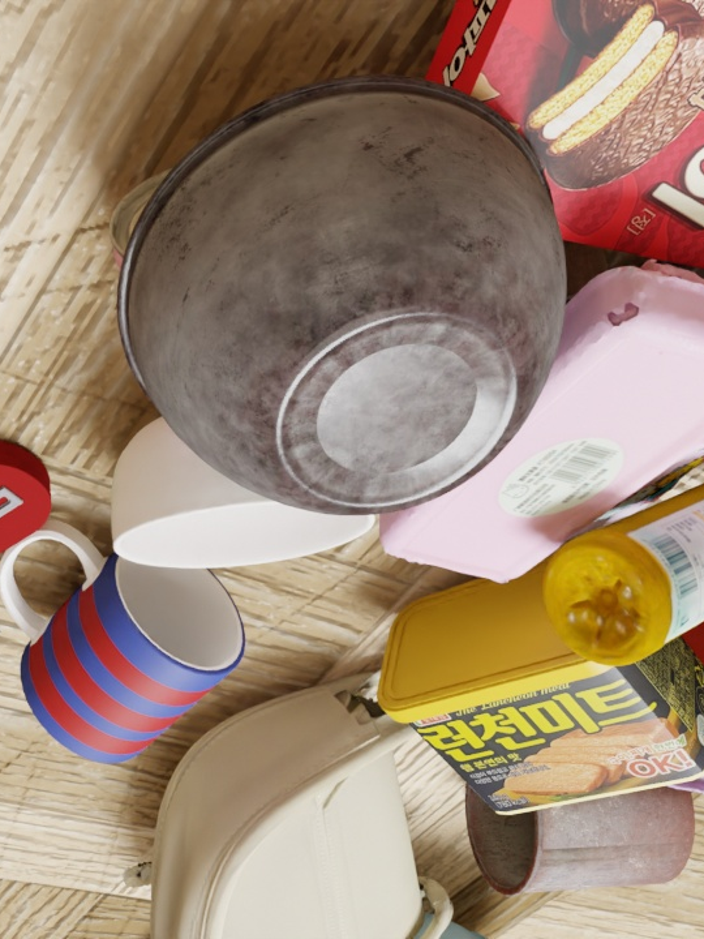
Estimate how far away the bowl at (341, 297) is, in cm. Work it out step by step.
Endpoints: (118, 294), (565, 294)
Actual size ≈ 13.6 cm
Size in pixels = 565 - 118 = 447 px
Focal length ≈ 1200 px
Depth = focal length · actual size / size in pixels = 1200 · 13.6 / 447 = 36.5 cm
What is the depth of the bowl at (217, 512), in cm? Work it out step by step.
Endpoints: (129, 440), (350, 542)
Actual size ≈ 9.9 cm
Size in pixels = √((350 - 129)² + (542 - 440)²) = 243 px
Depth = focal length · actual size / size in pixels = 1200 · 9.9 / 243 = 48.9 cm
